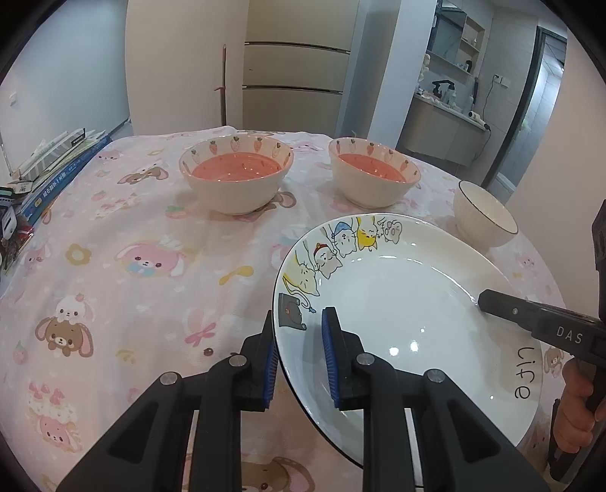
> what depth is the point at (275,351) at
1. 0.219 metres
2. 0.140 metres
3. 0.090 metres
3
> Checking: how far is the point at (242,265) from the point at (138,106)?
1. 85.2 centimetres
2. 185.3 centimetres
2
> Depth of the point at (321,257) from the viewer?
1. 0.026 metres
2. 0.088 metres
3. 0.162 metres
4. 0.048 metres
3
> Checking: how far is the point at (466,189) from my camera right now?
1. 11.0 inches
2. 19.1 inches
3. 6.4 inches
1
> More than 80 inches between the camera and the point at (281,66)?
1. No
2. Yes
1
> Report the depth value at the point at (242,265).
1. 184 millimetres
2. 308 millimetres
1
